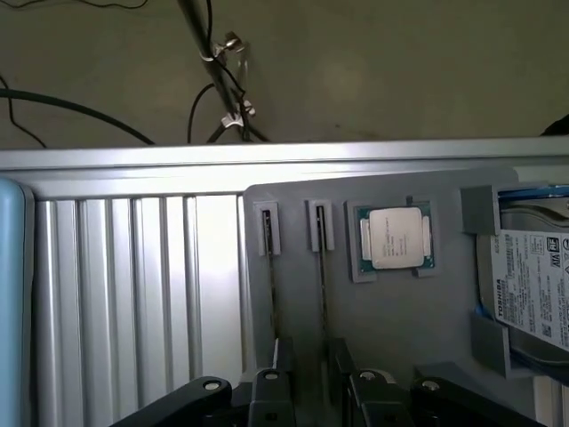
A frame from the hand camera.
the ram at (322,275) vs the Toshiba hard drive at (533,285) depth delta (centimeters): 5.3
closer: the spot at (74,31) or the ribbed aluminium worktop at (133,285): ribbed aluminium worktop at (133,285)
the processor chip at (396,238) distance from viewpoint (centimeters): 24.4
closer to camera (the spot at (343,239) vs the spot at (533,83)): spot at (343,239)
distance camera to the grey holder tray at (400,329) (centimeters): 25.9
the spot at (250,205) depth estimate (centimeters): 25.3
